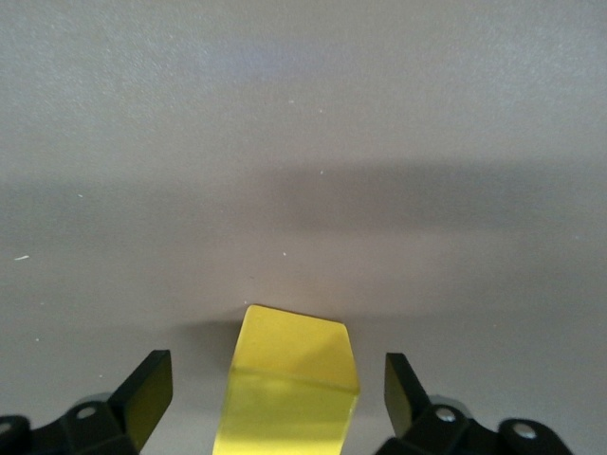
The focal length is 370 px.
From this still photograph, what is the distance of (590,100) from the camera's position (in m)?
0.155

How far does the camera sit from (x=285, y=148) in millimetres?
157

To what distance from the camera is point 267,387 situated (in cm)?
13.4

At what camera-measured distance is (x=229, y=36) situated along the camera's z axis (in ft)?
0.477

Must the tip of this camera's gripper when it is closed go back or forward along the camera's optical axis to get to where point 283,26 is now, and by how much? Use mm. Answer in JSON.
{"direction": "back", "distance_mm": 19}

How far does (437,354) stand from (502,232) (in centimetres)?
6.9

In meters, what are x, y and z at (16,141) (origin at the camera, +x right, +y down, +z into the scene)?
(-0.123, -0.037, 0.154)

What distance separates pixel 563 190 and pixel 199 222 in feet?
0.543

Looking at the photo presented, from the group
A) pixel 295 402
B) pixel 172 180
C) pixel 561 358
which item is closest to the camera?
pixel 295 402

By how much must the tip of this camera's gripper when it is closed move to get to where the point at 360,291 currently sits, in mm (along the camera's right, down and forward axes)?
(37, -30, 12)

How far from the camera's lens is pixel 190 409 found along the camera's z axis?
7.53 inches

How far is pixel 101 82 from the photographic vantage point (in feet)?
0.489

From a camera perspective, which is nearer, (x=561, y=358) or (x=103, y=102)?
(x=103, y=102)

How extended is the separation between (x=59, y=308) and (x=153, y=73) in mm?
119

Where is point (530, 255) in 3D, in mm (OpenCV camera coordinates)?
(107, 13, 173)

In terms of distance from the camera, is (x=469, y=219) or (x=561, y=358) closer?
(x=469, y=219)

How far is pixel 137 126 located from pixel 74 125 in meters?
0.027

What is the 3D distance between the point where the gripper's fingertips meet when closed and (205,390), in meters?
0.054

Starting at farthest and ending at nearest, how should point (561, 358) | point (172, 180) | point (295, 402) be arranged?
point (561, 358), point (172, 180), point (295, 402)

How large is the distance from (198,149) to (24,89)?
7.4 cm

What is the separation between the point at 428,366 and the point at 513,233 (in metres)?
0.078

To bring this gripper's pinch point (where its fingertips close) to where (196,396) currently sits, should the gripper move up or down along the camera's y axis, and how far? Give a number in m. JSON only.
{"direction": "down", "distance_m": 0.027}

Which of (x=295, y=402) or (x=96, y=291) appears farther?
(x=96, y=291)

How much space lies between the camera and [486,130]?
0.157 m

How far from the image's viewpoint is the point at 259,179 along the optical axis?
161 mm

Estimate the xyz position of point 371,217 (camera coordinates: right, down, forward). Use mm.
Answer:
(30, -5, 166)

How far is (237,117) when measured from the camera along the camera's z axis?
0.504ft
